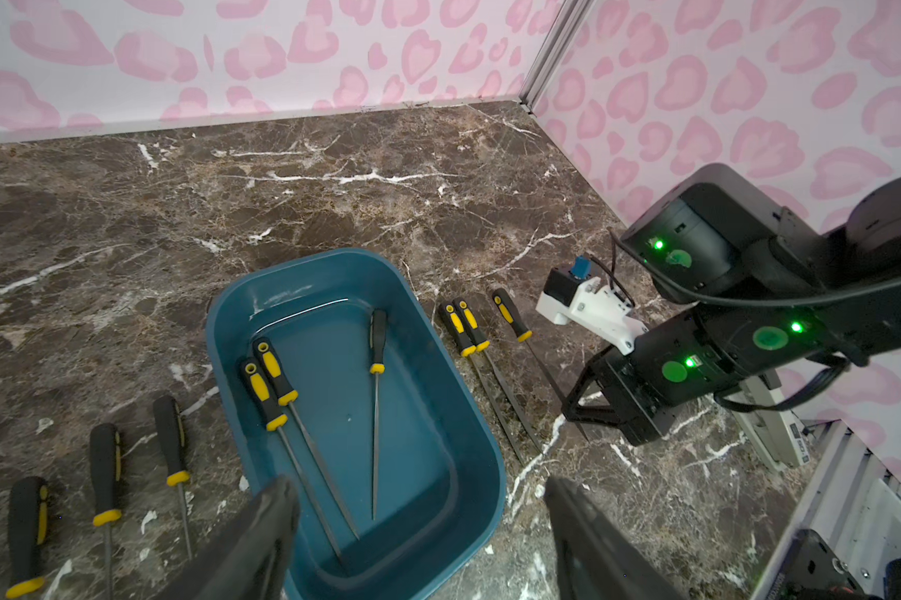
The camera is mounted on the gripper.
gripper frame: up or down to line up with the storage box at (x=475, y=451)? Down.
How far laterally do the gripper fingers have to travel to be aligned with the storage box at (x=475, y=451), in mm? Right 46 millimetres.
